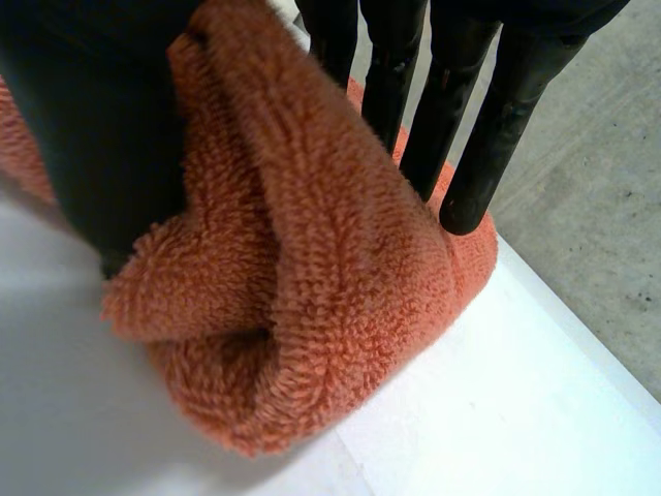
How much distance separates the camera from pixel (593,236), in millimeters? 542
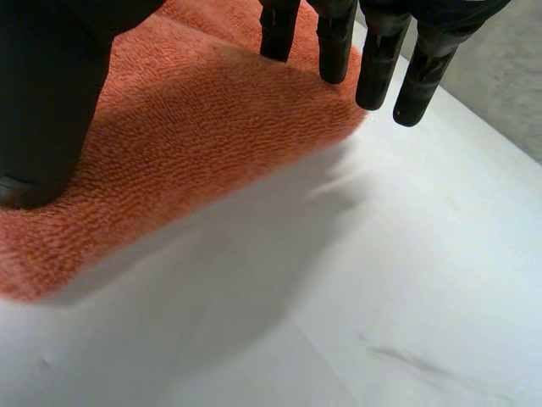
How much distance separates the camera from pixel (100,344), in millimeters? 103
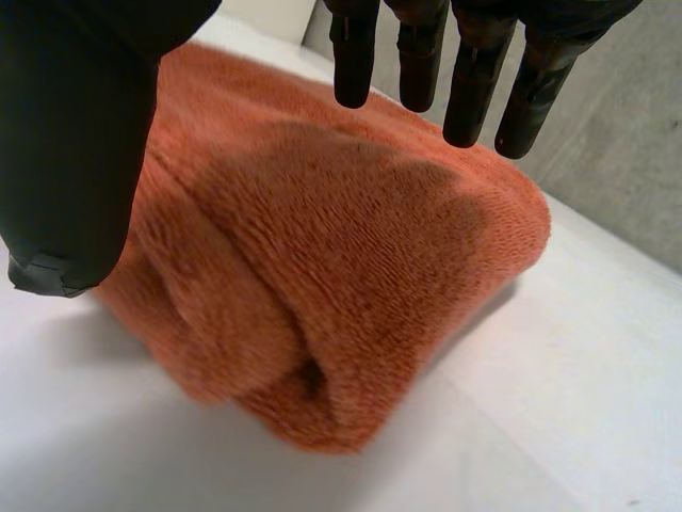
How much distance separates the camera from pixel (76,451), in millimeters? 94
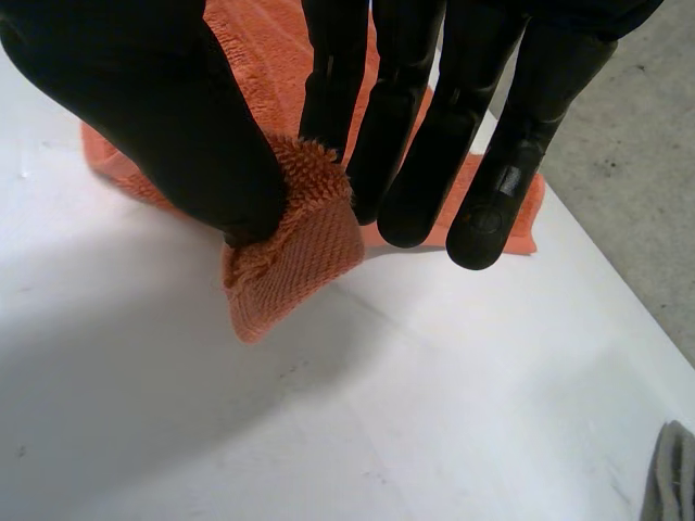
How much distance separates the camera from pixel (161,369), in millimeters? 136
